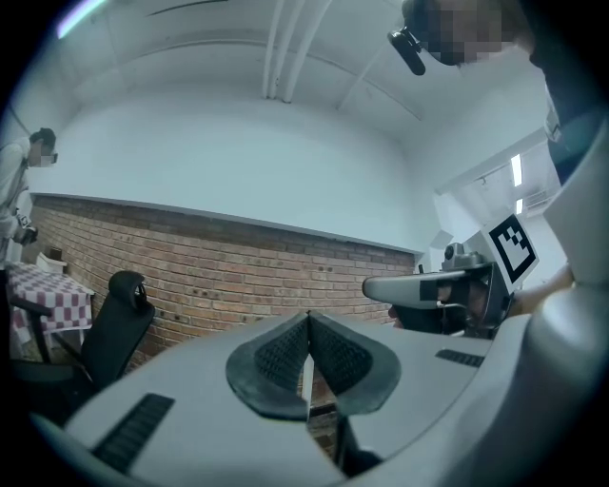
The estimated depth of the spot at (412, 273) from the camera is 1310 mm.
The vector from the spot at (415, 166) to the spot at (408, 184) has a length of 341 mm.
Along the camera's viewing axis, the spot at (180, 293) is 664 mm out.
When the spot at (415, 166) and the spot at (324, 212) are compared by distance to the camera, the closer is the spot at (324, 212).
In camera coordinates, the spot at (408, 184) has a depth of 1447 mm.
